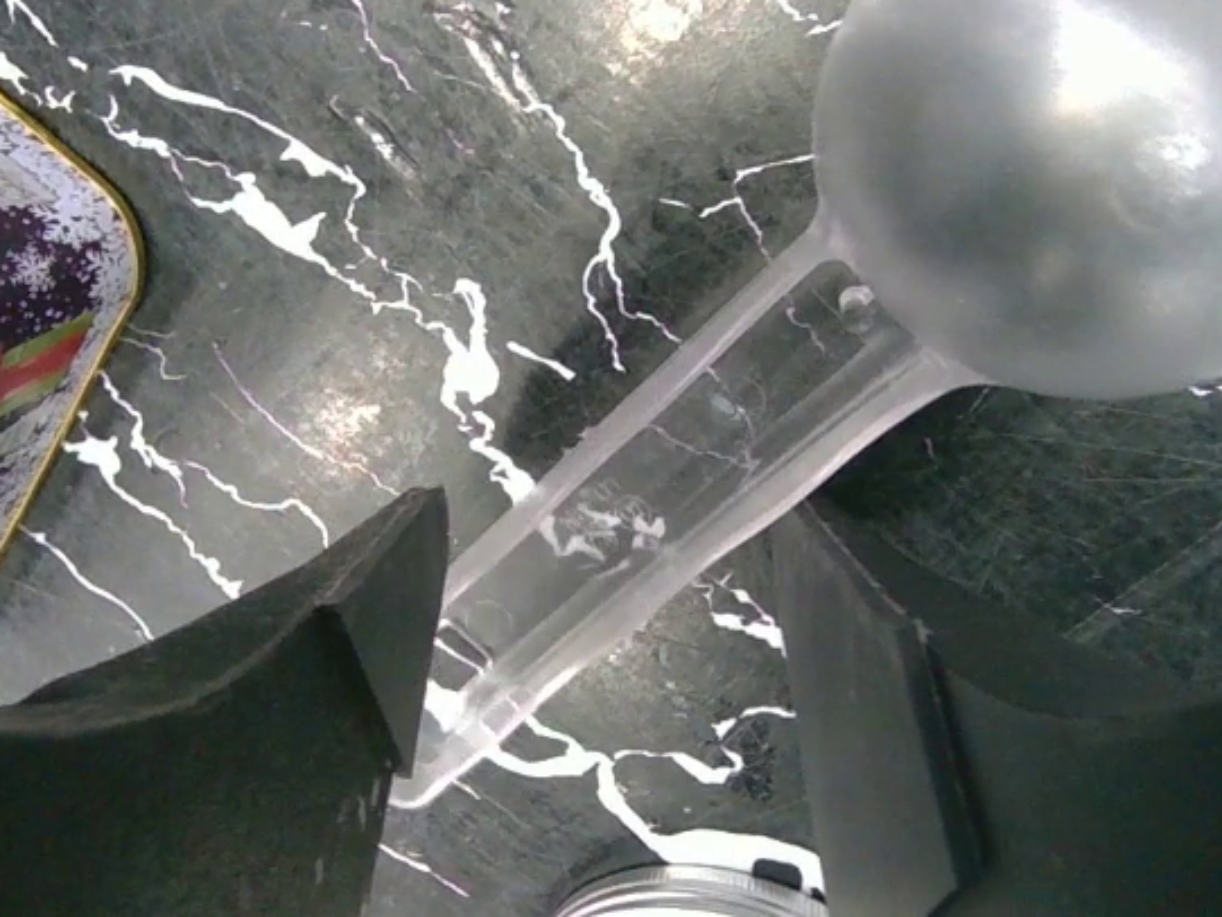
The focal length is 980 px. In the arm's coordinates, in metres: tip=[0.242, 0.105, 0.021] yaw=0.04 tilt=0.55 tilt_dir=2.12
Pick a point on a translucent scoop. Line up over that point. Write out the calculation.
Translucent scoop: pixel (1202, 41)
Spot straight below the gripper: (628, 479)
Offset right in the image ≈ 0.061 m
Offset up in the image ≈ 0.071 m
Image right, in the arm's axes = (cos(yaw), sin(yaw)) = (cos(0.04), sin(0.04)) = (0.999, 0.040)
Image up, in the arm's axes = (-sin(yaw), cos(yaw)) = (-0.040, 0.999)
Move = offset right × image right + offset up × image up = 0.061 × (0.999, 0.040) + 0.071 × (-0.040, 0.999) = (0.058, 0.073) m
Target = tip + move = (0.242, 0.105) + (0.058, 0.073) = (0.300, 0.178) m
Length of the move = √(0.058² + 0.073²) = 0.093 m
Already lined up (within 0.02 m)? 0.093 ≥ 0.02, so no
